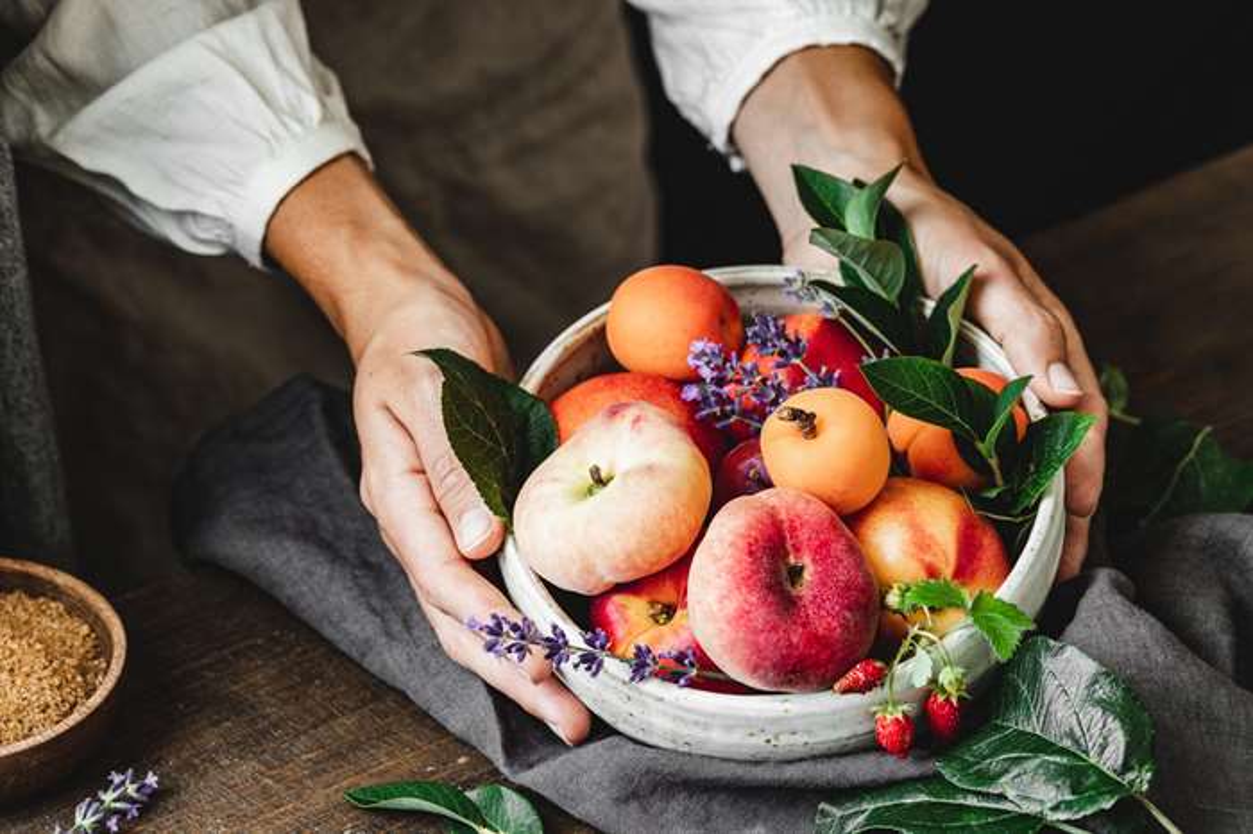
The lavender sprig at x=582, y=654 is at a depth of 0.902m.
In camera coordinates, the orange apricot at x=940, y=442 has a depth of 0.956m.
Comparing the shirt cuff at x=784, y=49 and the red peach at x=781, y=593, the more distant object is the shirt cuff.
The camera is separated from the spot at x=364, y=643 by 1.033m.
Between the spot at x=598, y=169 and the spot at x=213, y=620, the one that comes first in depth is the spot at x=213, y=620.
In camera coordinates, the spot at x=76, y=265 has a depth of 1.345m.
